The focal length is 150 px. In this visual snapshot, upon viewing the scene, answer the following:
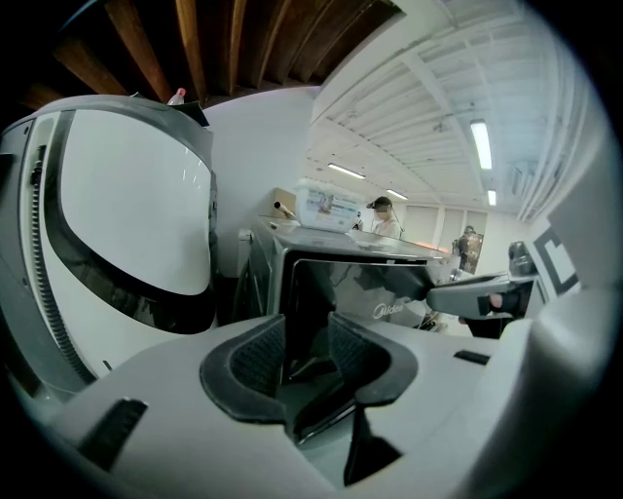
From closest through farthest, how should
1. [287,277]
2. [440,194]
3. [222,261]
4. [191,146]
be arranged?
[287,277]
[191,146]
[222,261]
[440,194]

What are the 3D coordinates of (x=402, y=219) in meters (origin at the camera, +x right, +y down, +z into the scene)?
(3.763, -0.982, 5.345)

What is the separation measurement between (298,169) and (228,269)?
1.32 meters

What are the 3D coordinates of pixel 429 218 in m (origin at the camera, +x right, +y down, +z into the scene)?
(4.388, -0.921, 4.460)

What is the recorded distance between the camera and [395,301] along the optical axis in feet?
0.45

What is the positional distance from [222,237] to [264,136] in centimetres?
106.8

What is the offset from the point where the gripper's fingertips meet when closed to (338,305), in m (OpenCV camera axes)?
(0.017, -0.001, 0.010)

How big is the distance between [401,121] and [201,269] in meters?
2.76

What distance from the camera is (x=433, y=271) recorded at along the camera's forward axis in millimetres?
150

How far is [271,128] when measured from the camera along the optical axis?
1.23 metres

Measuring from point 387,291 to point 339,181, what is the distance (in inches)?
199.58

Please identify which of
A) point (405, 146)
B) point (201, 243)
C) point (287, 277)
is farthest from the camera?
point (405, 146)

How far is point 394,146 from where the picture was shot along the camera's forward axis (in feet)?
7.51

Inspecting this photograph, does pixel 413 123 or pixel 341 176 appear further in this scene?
pixel 341 176

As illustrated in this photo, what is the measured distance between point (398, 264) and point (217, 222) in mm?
1481

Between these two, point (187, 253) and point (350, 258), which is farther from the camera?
point (187, 253)

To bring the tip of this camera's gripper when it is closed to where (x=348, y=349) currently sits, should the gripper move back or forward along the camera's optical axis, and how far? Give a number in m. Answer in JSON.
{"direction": "back", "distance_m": 0.032}

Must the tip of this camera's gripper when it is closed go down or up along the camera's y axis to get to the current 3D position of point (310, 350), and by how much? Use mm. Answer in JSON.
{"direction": "down", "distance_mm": 44}

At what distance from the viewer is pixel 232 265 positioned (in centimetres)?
143.0

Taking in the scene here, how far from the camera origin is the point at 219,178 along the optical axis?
3.742ft

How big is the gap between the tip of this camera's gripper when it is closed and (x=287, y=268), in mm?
43

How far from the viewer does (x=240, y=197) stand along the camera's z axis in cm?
129.7

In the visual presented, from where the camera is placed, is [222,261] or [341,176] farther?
[341,176]

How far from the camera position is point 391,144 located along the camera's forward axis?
7.427 feet

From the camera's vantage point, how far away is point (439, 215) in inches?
164.27

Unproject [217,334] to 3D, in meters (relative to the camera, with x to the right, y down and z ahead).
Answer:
(-0.054, 0.053, 0.070)

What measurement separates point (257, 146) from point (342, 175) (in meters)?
3.61
